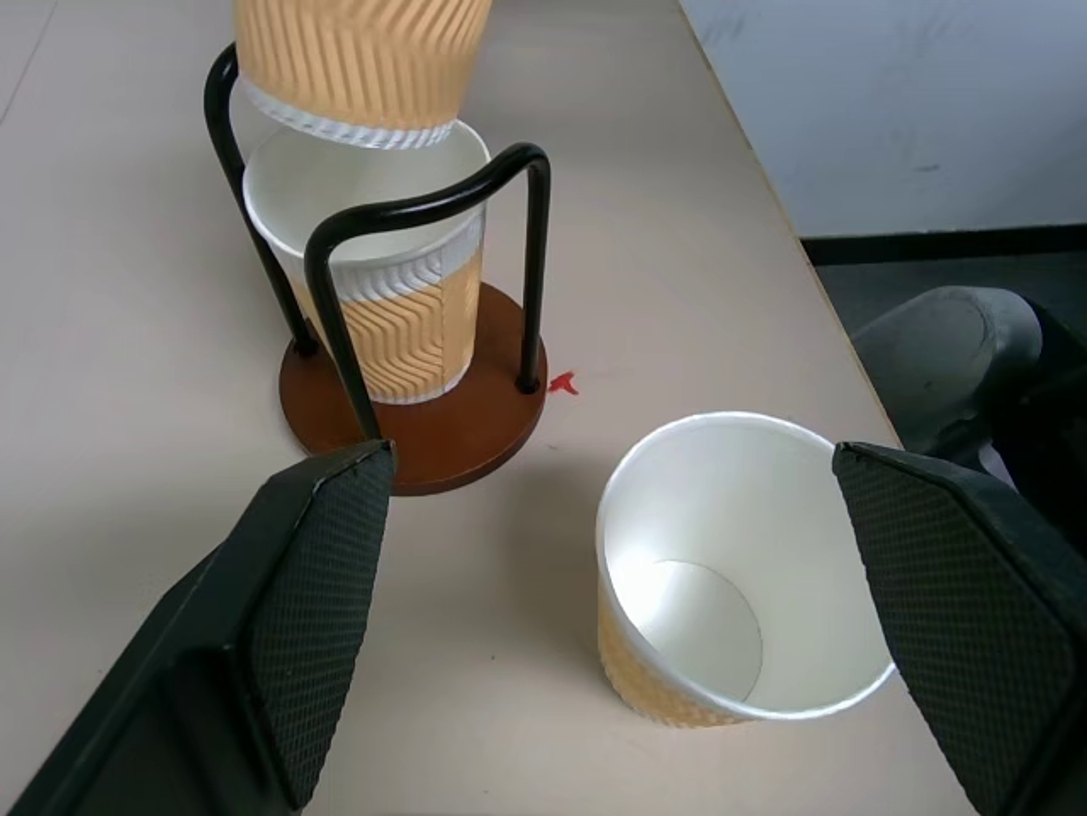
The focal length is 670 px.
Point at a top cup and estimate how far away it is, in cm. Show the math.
Pixel: (352, 72)
Endpoints: (242, 73), (469, 73)
Size in pixels = 469 - 242 = 227 px
Physical size: about 5.3 cm
Distance from the camera = focal length * physical size / size in pixels = 670 * 5.3 / 227 = 15.6 cm
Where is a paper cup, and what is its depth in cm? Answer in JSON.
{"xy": [737, 612], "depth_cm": 22.3}
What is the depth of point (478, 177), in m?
0.155
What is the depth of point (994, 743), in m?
0.068
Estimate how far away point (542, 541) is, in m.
0.238
